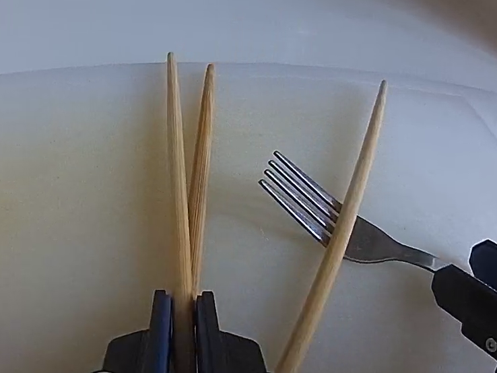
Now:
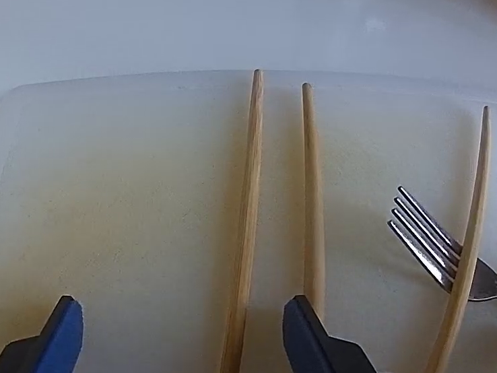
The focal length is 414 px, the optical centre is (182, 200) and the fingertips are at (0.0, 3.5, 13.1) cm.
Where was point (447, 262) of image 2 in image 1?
[325, 219]
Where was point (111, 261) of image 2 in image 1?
[10, 226]
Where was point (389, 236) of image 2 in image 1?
[267, 198]
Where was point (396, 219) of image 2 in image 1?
[270, 181]
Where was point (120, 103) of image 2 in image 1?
[40, 93]
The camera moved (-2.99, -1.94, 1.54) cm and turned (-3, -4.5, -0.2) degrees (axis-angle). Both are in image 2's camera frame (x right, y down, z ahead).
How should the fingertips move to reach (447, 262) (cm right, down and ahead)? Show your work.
Match in image 1: (325, 219)
Lens distortion: too large to triangulate
Depth by eye ≈ 13.5 cm
Right of the camera ≈ 10.2 cm
Down from the camera ≈ 2.4 cm
Offset = (right, down, depth) − fingertips = (10.2, 2.4, 13.5) − (0.0, 3.5, 13.1) = (10.2, -1.1, 0.4) cm
Is that point where the fingertips would close? no
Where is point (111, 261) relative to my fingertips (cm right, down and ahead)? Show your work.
Match in image 1: (10, 226)
Lens distortion: too large to triangulate
Depth by eye ≈ 13.8 cm
Right of the camera = (x − centre x) × depth ÷ focal length = (111 − 182) × 13.8 ÷ 414 = -2.4 cm
Down from the camera = (y − centre y) × depth ÷ focal length = (261 − 200) × 13.8 ÷ 414 = 2.0 cm
Offset = (right, down, depth) − fingertips = (-2.4, 2.0, 13.8) − (0.0, 3.5, 13.1) = (-2.4, -1.5, 0.7) cm
Is that point where the fingertips would close? maybe
